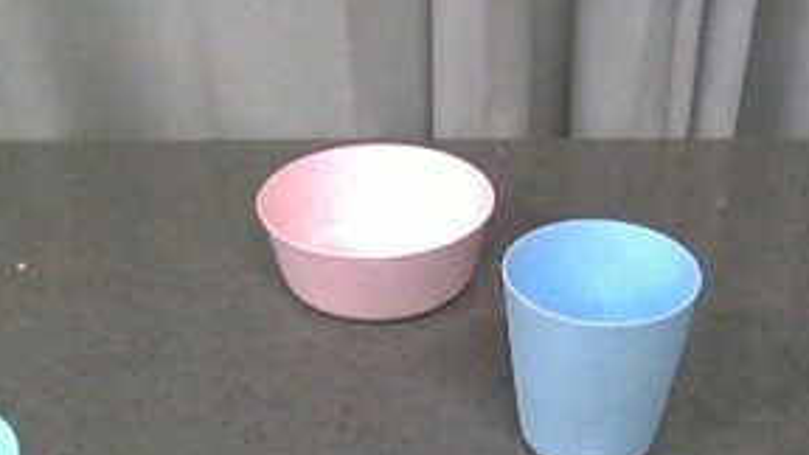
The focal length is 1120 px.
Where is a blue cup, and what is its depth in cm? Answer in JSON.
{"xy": [602, 293], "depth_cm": 47.9}
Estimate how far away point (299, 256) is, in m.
0.55
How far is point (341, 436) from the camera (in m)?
0.48
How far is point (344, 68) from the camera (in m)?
0.72
